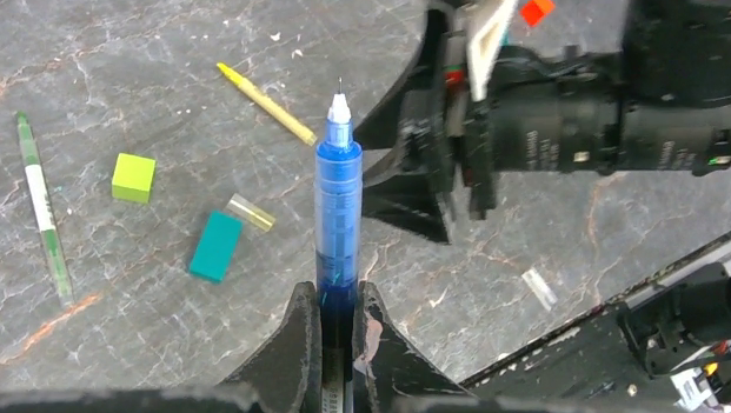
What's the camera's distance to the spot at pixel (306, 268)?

16.0 inches

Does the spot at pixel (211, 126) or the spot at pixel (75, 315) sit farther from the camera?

the spot at pixel (211, 126)

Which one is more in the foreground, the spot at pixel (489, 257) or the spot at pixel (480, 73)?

the spot at pixel (480, 73)

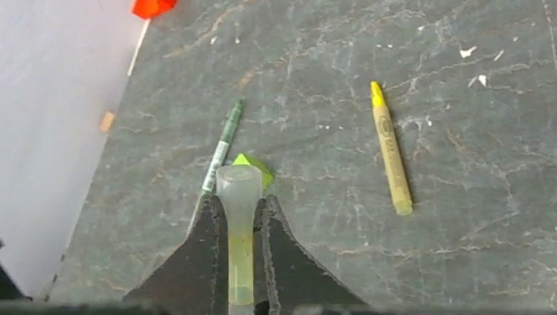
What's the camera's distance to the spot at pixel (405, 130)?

14.5 inches

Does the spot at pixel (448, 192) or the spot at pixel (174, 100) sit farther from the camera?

the spot at pixel (174, 100)

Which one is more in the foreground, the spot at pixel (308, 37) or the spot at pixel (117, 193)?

the spot at pixel (308, 37)

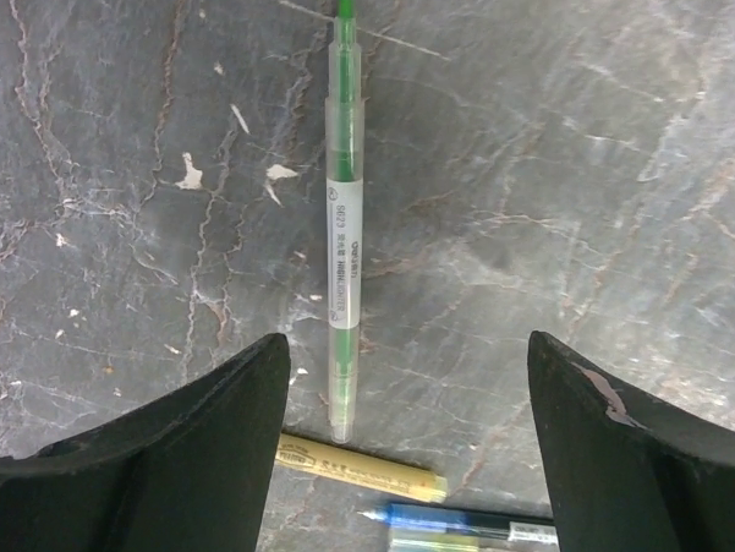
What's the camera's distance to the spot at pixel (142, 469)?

2.9 inches

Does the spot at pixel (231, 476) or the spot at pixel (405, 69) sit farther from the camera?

the spot at pixel (405, 69)

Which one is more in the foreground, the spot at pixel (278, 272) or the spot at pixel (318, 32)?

the spot at pixel (318, 32)

